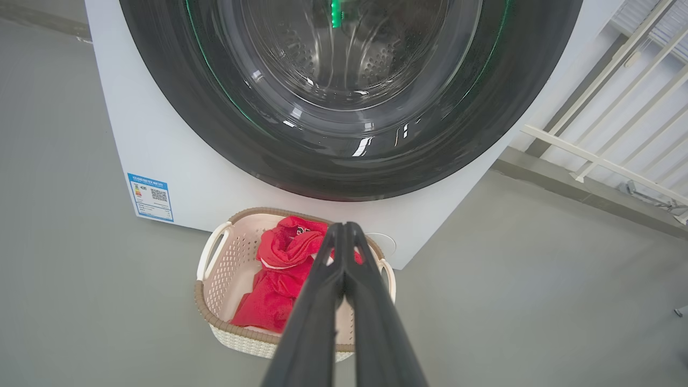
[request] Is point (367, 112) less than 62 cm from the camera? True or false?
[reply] True.
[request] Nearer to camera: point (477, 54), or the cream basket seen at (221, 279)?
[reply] Point (477, 54).
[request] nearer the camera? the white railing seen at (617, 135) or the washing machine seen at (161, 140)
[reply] The washing machine.
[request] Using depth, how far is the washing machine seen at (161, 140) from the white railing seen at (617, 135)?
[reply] Approximately 189.5 cm.
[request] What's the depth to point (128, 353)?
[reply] Approximately 37.7 cm.
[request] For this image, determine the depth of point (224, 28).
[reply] Approximately 31.8 cm.
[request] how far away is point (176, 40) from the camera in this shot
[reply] Approximately 29.1 cm.
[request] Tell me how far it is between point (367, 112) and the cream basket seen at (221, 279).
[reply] Approximately 36.0 cm.
